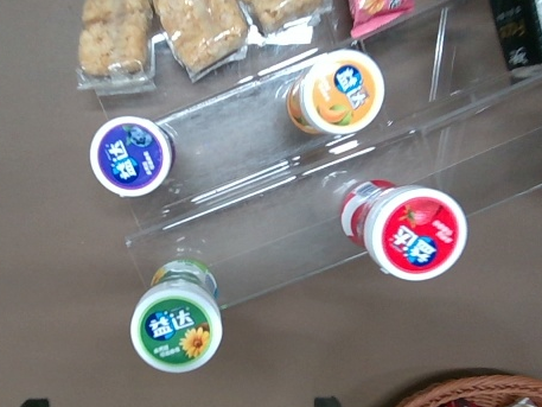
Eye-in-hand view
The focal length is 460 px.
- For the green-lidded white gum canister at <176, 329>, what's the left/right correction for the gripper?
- 14 mm left.
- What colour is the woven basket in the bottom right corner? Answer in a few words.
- Reddish brown
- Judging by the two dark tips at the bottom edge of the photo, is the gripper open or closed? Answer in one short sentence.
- The gripper is open, as its tips are well apart.
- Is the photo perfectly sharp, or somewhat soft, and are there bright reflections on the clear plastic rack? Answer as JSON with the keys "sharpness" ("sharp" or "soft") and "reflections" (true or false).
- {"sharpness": "soft", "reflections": true}
